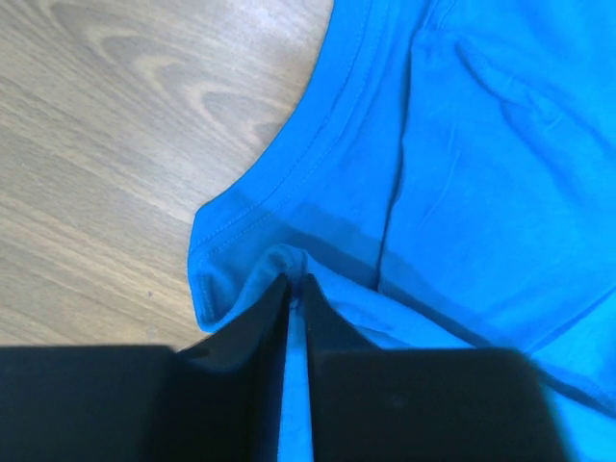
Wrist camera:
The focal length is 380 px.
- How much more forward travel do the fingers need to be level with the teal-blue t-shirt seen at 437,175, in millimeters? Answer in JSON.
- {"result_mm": 48}
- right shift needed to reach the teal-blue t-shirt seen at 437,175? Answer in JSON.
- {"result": true}
